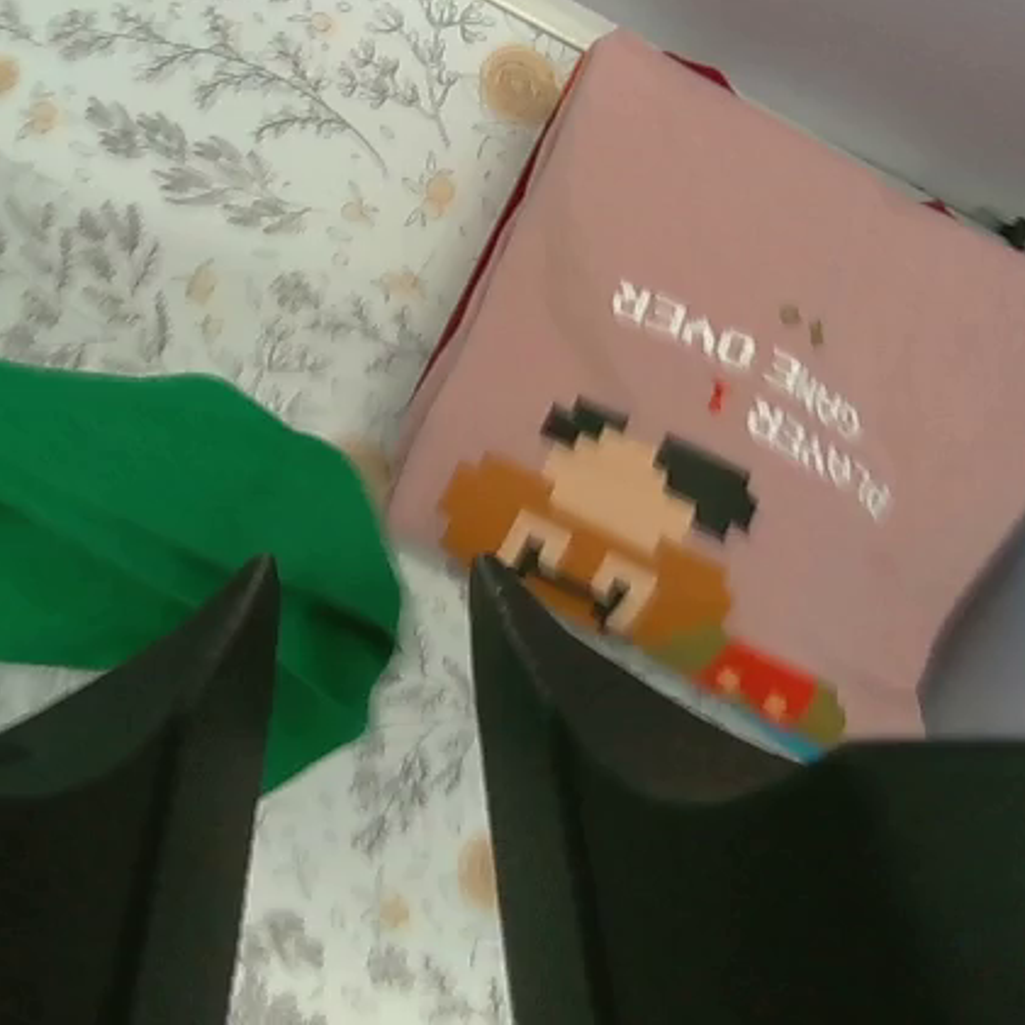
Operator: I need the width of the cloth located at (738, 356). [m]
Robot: 0.239 m
